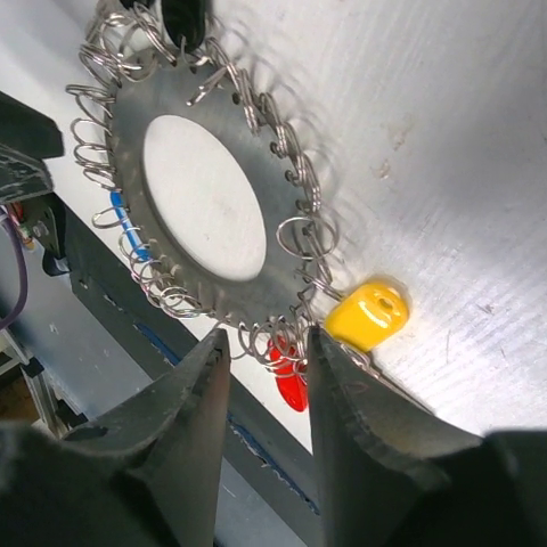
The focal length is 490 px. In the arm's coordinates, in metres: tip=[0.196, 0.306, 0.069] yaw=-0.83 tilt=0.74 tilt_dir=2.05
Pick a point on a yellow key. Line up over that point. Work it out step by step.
Yellow key: pixel (366, 318)
Spot straight below the gripper: (360, 250)
Error right in the image ≈ 0.010 m
Error up in the image ≈ -0.024 m
Image right, in the arm's axes = (cos(yaw), sin(yaw)) = (cos(-0.83), sin(-0.83)) = (0.675, -0.738)
Image up, in the arm's axes = (-sin(yaw), cos(yaw)) = (0.738, 0.675)
Move = error right × image right + error up × image up = 0.010 × (0.675, -0.738) + (-0.024) × (0.738, 0.675) = (-0.011, -0.024) m
Goal = tip + move = (0.196, 0.306) + (-0.011, -0.024) = (0.185, 0.282) m
Distance to move = √((-0.011)² + (-0.024)²) = 0.026 m
Lined up before moving (within 0.02 m)? 0.026 ≥ 0.02, so no
